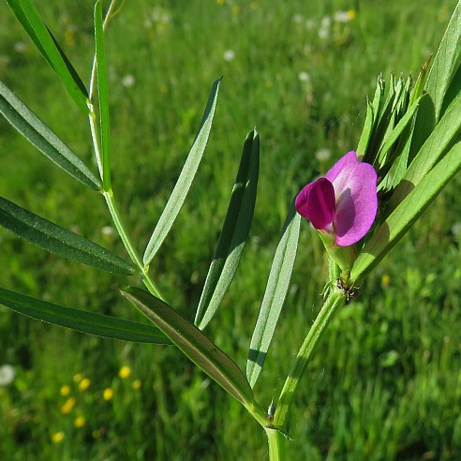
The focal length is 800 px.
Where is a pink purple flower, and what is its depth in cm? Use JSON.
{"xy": [342, 200], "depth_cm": 11.9}
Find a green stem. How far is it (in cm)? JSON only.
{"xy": [129, 244], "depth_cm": 13.8}
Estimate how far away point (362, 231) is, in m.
0.114
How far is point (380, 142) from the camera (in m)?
0.128
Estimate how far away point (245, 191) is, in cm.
15.7
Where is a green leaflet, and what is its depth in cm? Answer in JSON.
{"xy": [68, 316], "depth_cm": 12.8}
